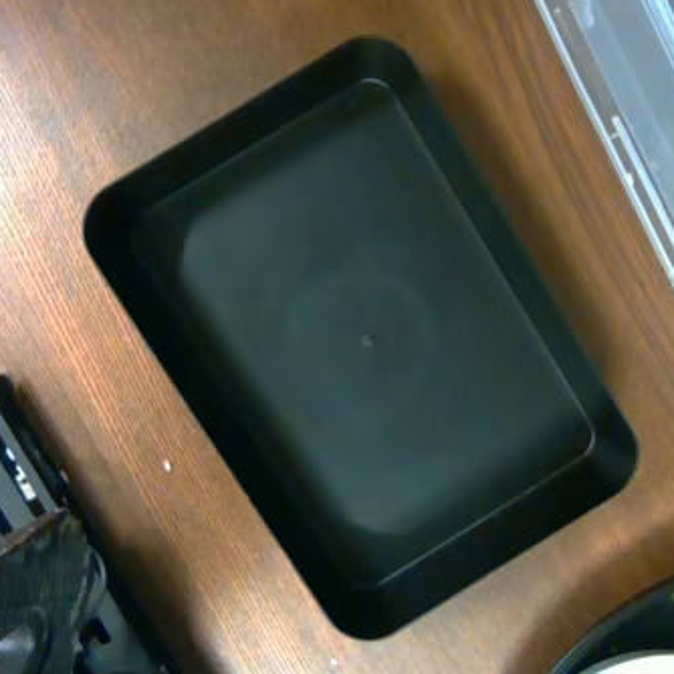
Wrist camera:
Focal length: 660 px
Give an estimate of the overall length of the shallow black tray. Give it in cm.
Answer:
About 28.4 centimeters
